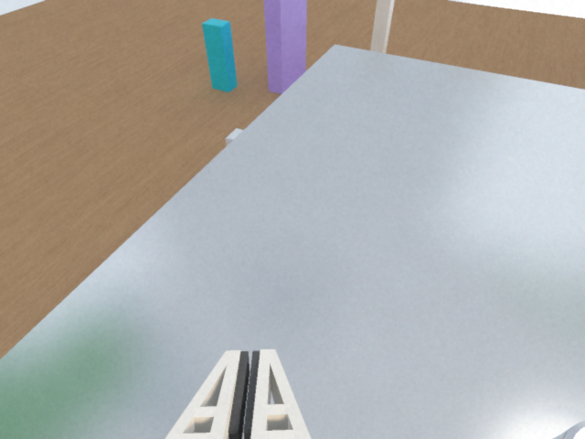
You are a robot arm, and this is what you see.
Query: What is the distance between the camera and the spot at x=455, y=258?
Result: About 17.2 in from the camera.
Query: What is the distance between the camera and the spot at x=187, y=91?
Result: About 103.2 in from the camera.
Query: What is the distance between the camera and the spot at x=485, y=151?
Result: About 22.9 in from the camera.
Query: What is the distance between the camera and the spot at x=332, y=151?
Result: About 23.0 in from the camera.
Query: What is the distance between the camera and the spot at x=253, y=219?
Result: About 19.0 in from the camera.
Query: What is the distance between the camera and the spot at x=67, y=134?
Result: About 88.6 in from the camera.
